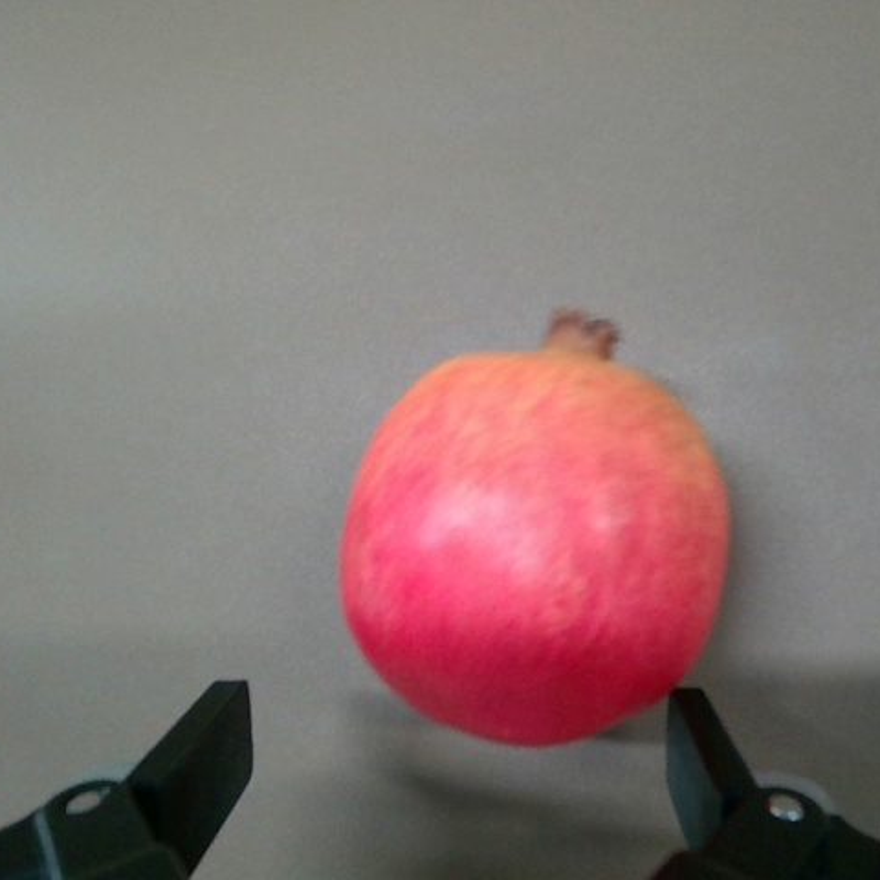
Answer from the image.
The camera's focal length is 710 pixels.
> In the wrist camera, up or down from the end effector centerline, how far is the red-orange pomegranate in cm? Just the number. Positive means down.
-4.6
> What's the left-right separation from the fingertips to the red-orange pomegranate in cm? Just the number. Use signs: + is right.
1.4
